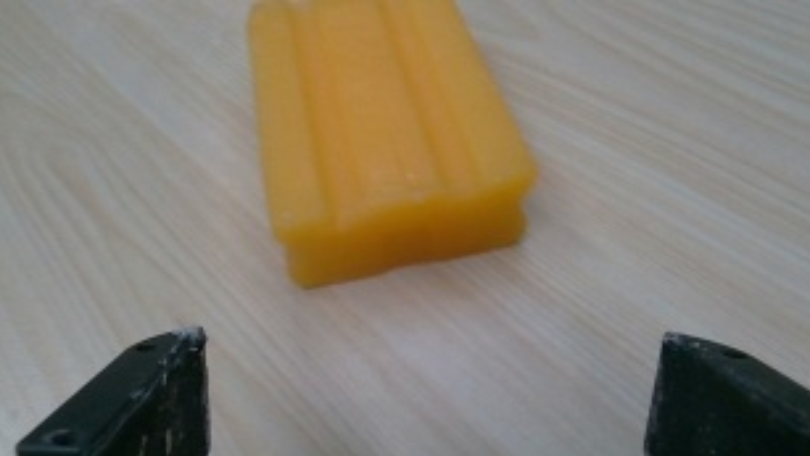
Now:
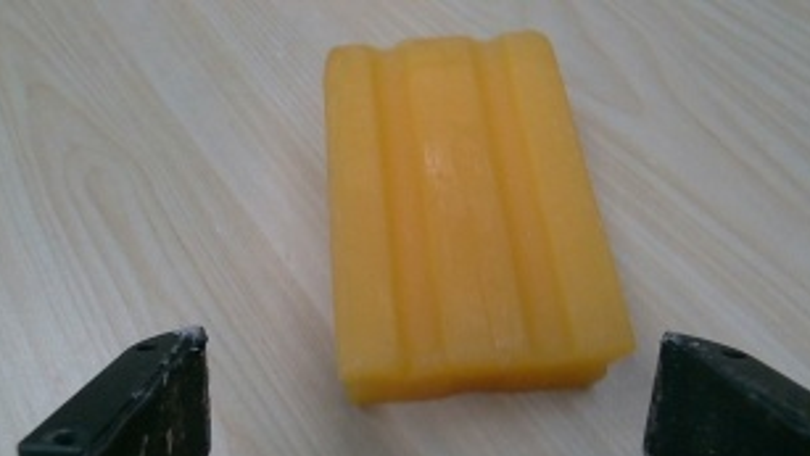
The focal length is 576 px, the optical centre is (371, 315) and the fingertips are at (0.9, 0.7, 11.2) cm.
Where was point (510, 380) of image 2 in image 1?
[437, 235]
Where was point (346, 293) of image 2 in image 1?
[273, 169]
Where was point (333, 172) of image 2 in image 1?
[258, 92]
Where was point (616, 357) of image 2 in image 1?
[524, 187]
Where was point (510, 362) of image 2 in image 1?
[425, 196]
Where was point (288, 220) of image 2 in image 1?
[229, 158]
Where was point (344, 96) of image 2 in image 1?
[265, 34]
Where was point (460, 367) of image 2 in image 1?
[381, 210]
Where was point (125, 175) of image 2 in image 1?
[82, 148]
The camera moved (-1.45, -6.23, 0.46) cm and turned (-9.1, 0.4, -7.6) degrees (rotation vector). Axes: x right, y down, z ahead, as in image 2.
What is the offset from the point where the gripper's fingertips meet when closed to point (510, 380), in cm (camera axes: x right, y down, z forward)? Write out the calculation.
In image 1: (437, 235)
Lens distortion: small
With the camera's turn undone = (437, 235) rotated by (9.1, -0.4, 7.6) degrees = (452, 149)
Shift in y = 149 - 380 = -231 px
Pixels from centre = 149 - 315 = -166 px
Depth = (focal length * move down - pixels from centre * move ahead) / shift = (576 * (-6.23) - (-166) * 0.46) / (-231) = (-3588.48 - (-76.36)) / (-231) = -3512.12 / (-231) = 15.2 cm
Right of the camera = (x - centre x) * depth / focal length = (510 - 371) * 15.2 / 576 = 3.7 cm
Down from the camera = (y - centre y) * depth / focal length = (380 - 315) * 15.2 / 576 = 1.7 cm
From the fingertips = (right, down, depth) - fingertips = (3.7, 1.7, 15.2) - (0.9, 0.7, 11.2) = (2.8, 1.0, 4.0) cm
Between the fingers? no
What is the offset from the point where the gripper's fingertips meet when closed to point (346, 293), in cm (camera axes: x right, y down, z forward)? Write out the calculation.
In image 1: (273, 169)
Lens distortion: small
With the camera's turn undone = (273, 169) rotated by (9.1, -0.4, 7.6) degrees = (291, 54)
Shift in y = 54 - 293 = -239 px
Pixels from centre = 54 - 315 = -261 px
Depth = (focal length * move down - pixels from centre * move ahead) / shift = (576 * (-6.23) - (-261) * 0.46) / (-239) = (-3588.48 - (-120.06)) / (-239) = -3468.42 / (-239) = 14.5 cm
Right of the camera = (x - centre x) * depth / focal length = (346 - 371) * 14.5 / 576 = -0.6 cm
Down from the camera = (y - centre y) * depth / focal length = (293 - 315) * 14.5 / 576 = -0.6 cm
From the fingertips = (right, down, depth) - fingertips = (-0.6, -0.6, 14.5) - (0.9, 0.7, 11.2) = (-1.5, -1.3, 3.3) cm
Between the fingers? no
